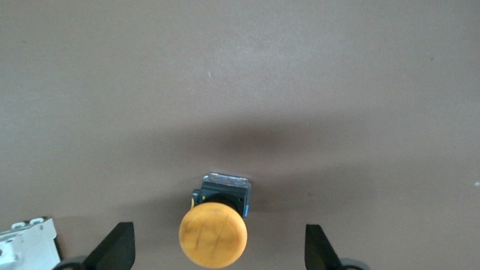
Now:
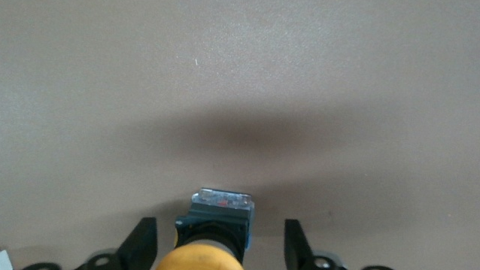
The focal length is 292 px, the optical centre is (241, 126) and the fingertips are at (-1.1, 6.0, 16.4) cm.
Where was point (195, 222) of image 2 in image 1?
[207, 194]
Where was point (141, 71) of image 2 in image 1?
[166, 80]
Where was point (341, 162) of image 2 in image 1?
[320, 157]
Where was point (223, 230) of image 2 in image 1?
[228, 199]
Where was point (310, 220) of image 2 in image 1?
[294, 199]
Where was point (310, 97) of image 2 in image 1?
[296, 104]
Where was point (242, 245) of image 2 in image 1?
[241, 211]
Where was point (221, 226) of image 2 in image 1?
[226, 196]
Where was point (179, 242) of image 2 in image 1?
[196, 205]
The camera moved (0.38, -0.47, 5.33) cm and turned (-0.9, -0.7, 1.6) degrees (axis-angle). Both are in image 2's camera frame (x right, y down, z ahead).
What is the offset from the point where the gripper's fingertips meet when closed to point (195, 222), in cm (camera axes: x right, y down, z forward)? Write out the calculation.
Match in image 1: (207, 194)
Lens distortion: small
With the camera's turn undone = (207, 194) rotated by (0.9, 0.7, -1.6) degrees = (213, 190)
Parallax in y = 190 - 222 = -32 px
Pixels from centre = 190 - 126 = 64 px
Depth = (focal length * move down - pixels from centre * move ahead) / parallax = (292 * (-0.47) - 64 * 5.33) / (-32) = (-137.24 - 341.12) / (-32) = -478.36 / (-32) = 14.9 cm
Right of the camera = (x - centre x) * depth / focal length = (195 - 241) * 14.9 / 292 = -2.3 cm
Down from the camera = (y - centre y) * depth / focal length = (222 - 126) * 14.9 / 292 = 4.9 cm
Offset = (right, down, depth) - fingertips = (-2.3, 4.9, 14.9) - (-1.1, 6.0, 16.4) = (-1.2, -1.1, -1.5) cm
Between the fingers? maybe
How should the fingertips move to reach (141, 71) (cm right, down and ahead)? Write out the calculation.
Match in image 1: (166, 80)
Lens distortion: small
With the camera's turn undone = (166, 80) rotated by (0.9, 0.7, -1.6) degrees = (168, 78)
Parallax in x = 168 - 141 = 27 px
Pixels from centre = 168 - 241 = -73 px
Depth = (focal length * move right - pixels from centre * move ahead) / parallax = (292 * 0.38 - (-73) * 5.33) / 27 = (110.96 - (-389.09)) / 27 = 500.05 / 27 = 18.5 cm
Right of the camera = (x - centre x) * depth / focal length = (141 - 241) * 18.5 / 292 = -6.3 cm
Down from the camera = (y - centre y) * depth / focal length = (71 - 126) * 18.5 / 292 = -3.5 cm
Offset = (right, down, depth) - fingertips = (-6.3, -3.5, 18.5) - (-1.1, 6.0, 16.4) = (-5.2, -9.5, 2.1) cm
Between the fingers? no
